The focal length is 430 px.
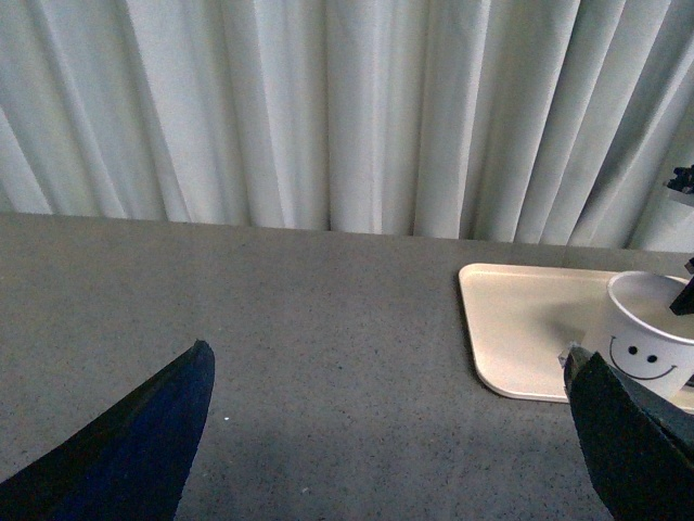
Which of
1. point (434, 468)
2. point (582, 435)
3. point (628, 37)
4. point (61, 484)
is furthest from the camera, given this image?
point (628, 37)

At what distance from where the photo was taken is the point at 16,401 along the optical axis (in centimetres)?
38.7

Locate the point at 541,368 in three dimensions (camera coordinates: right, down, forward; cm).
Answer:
(19.4, 10.1, 42.8)

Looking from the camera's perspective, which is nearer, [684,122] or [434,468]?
[434,468]

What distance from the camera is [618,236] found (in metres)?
0.671

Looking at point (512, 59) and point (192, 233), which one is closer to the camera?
point (512, 59)

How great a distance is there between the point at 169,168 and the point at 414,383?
0.479 metres

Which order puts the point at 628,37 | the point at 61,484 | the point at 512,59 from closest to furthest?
the point at 61,484 < the point at 628,37 < the point at 512,59

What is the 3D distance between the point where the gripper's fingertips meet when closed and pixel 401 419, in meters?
0.296

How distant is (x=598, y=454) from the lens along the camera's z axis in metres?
0.087

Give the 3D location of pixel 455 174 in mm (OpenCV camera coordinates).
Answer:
(153, -130, 607)

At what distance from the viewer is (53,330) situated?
1.556 ft

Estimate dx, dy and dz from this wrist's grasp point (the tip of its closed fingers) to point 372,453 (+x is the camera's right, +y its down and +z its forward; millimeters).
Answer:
(12, 127, 243)

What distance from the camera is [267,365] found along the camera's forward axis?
16.94 inches

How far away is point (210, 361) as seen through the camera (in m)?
0.101

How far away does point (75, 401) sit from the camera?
387mm

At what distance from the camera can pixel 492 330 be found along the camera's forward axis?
48.1cm

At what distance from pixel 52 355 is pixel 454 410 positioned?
15.88 inches

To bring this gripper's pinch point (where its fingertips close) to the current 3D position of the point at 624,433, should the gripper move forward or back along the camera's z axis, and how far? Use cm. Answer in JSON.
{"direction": "back", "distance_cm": 2.2}

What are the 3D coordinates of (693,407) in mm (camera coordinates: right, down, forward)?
(302, 122, 374)

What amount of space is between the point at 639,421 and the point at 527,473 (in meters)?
0.300

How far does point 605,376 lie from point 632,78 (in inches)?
21.93

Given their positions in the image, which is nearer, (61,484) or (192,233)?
(61,484)

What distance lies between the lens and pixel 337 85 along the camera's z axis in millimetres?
562

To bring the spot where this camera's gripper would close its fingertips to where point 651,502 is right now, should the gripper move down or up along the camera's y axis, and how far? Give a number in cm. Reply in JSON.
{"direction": "down", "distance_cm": 1.9}

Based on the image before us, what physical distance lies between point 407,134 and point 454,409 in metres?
0.392

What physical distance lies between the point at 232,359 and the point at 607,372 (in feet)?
1.294
